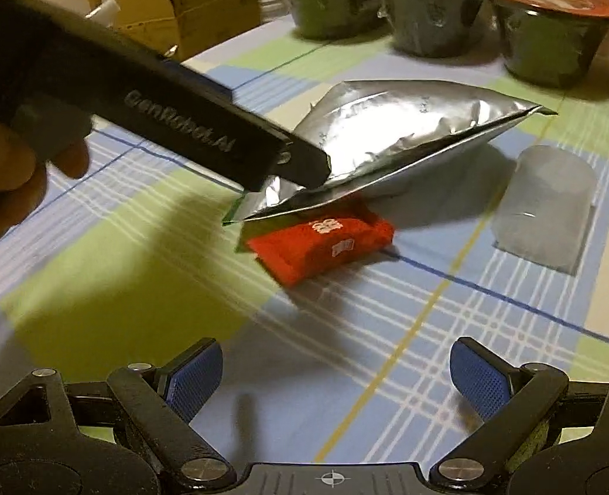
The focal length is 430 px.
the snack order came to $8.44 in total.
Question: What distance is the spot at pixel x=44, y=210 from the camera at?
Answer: roughly 30.4 cm

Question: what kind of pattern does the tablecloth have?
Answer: plaid, with crossing lines

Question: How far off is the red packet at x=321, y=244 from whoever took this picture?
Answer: roughly 21.4 cm

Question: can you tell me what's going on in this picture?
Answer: a hand-held black gripper arm reaches over a shiny silver packet and a small red one on a cloth-covered table, with a translucent cylinder and some dark containers nearby.

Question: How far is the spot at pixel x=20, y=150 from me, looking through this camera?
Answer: roughly 12.3 cm

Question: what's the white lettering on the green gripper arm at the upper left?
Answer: the arm is black, not green; it reads GenRobot.AI

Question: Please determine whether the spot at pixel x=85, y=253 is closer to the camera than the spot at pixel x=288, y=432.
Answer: no

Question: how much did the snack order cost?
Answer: $8.44

